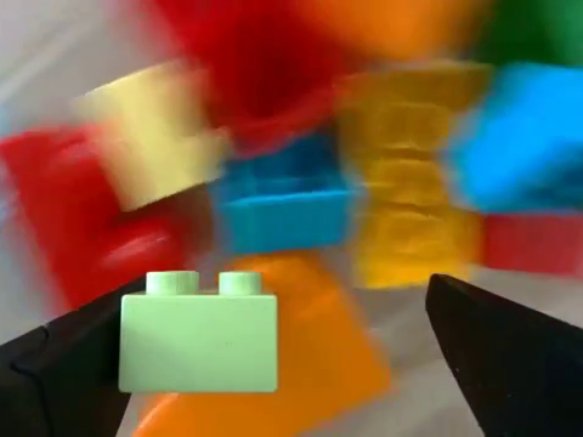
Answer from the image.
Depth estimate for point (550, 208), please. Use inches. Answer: 4.4 in
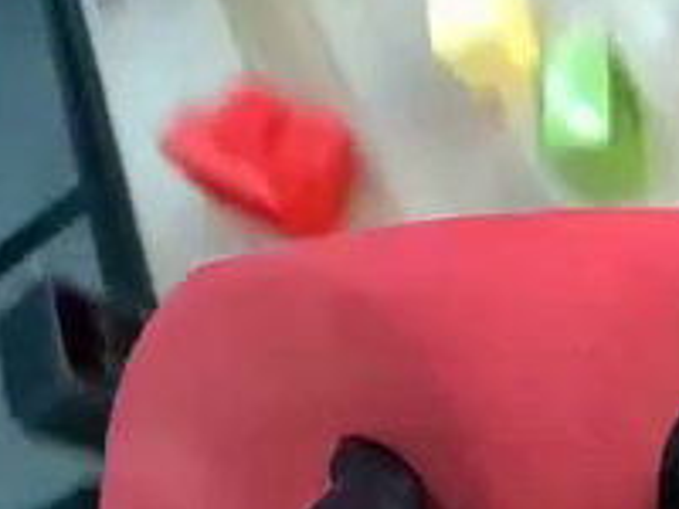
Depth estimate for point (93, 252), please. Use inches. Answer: 17.1 in
